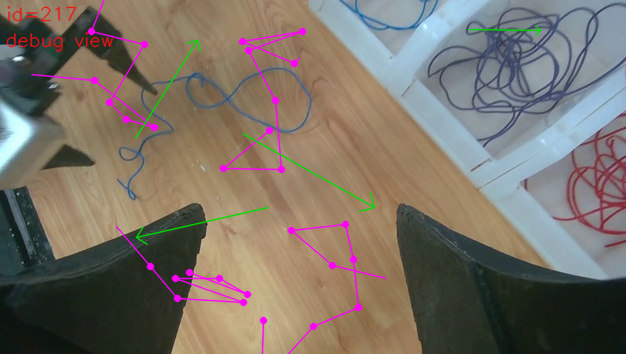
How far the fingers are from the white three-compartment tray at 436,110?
7.2 in away.
